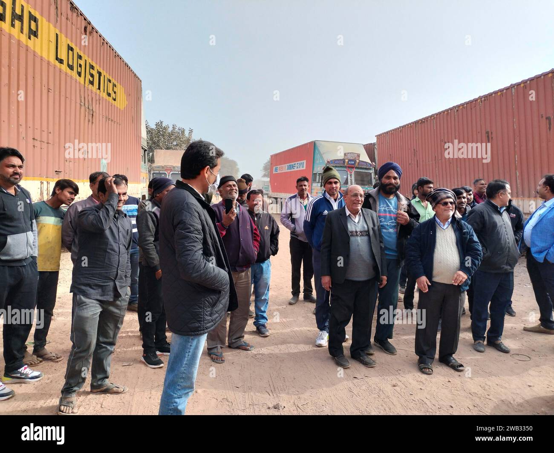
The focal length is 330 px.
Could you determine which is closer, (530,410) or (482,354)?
(530,410)

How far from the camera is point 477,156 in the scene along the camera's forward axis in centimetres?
1043

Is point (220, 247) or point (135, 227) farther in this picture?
point (135, 227)

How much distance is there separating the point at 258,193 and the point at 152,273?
177 centimetres

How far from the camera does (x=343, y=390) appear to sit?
3.02 metres

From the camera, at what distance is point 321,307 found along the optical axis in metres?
4.14

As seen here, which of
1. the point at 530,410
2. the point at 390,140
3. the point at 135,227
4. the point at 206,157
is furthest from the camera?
the point at 390,140

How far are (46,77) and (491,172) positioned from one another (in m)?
11.3

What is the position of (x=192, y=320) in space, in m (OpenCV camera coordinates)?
(-0.47, 0.53, 1.85)

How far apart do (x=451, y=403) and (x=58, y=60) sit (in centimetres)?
808

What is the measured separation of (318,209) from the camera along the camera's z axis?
4.34 m

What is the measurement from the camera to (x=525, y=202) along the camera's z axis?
8.70 meters

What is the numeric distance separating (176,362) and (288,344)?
242 cm

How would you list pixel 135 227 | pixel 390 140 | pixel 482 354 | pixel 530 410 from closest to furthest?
pixel 530 410 → pixel 482 354 → pixel 135 227 → pixel 390 140

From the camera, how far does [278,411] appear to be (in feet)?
8.80

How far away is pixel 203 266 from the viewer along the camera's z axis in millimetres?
1760

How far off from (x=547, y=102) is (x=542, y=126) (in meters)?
0.57

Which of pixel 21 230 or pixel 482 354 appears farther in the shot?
pixel 482 354

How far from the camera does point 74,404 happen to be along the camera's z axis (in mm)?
2637

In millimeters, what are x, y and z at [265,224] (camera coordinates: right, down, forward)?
(-153, -32, 4477)

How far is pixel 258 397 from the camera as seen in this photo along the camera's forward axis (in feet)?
9.48

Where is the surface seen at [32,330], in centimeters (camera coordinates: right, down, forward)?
(-320, 136, 433)

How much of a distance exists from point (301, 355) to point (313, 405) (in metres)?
1.01
